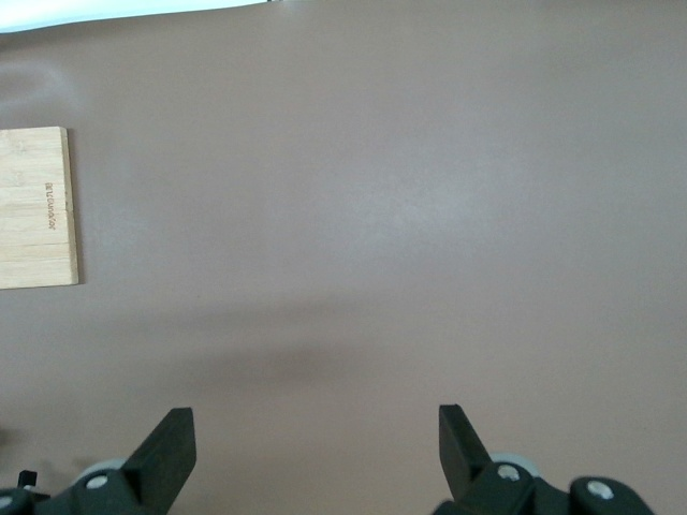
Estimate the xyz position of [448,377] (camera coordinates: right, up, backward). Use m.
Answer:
(0.153, -0.176, -0.619)

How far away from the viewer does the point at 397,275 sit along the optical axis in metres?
0.62

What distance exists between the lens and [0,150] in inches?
24.18

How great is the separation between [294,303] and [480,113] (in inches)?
15.40

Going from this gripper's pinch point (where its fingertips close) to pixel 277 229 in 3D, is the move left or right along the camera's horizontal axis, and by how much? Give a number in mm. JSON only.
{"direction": "left", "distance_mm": 91}

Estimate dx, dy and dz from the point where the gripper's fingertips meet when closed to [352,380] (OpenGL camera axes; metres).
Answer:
(0.021, -0.123, -0.461)

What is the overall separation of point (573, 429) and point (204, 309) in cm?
58.3

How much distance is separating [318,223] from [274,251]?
0.256 ft

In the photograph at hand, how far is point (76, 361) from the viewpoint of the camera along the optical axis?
2.095 ft

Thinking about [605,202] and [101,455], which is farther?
[101,455]

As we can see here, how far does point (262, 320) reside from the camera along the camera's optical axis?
0.63 metres

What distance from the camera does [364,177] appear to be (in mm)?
614

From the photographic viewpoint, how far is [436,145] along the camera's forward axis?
608 millimetres

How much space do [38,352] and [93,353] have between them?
8.9 centimetres

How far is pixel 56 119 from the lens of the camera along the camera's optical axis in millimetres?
627

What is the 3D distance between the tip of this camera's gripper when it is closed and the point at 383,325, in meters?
0.46

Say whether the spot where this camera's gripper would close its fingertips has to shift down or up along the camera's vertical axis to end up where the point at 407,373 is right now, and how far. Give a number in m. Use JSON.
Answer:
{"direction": "down", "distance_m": 0.112}

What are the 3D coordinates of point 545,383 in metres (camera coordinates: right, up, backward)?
(0.298, -0.185, -0.614)

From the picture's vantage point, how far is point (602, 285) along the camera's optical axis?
0.61m

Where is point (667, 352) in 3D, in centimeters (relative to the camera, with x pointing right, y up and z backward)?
(47.4, -13.8, -60.7)

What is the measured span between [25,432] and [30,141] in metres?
0.45

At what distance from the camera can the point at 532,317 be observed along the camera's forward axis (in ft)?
2.01

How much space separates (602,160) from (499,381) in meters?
0.36
